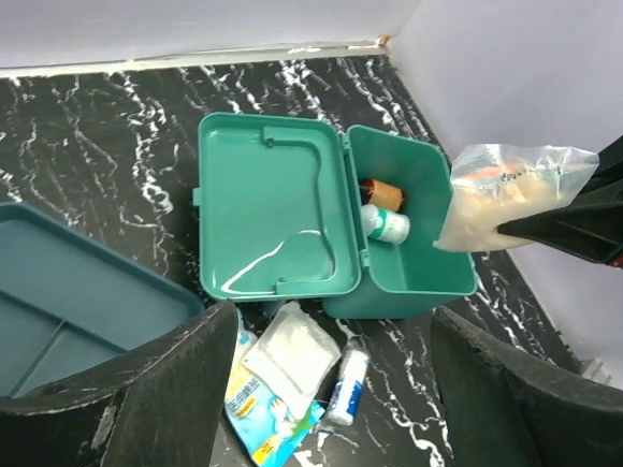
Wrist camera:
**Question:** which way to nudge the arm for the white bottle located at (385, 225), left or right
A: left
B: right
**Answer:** B: right

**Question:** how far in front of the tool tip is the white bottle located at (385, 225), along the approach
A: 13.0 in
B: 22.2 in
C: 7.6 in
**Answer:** A: 13.0 in

